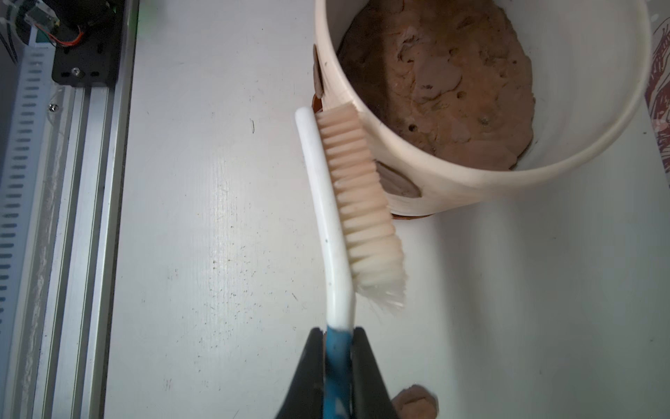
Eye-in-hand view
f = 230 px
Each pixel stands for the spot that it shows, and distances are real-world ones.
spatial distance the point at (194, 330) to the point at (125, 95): 0.296 metres
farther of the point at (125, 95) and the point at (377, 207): the point at (125, 95)
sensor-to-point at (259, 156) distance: 0.300 metres
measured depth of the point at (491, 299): 0.282 metres
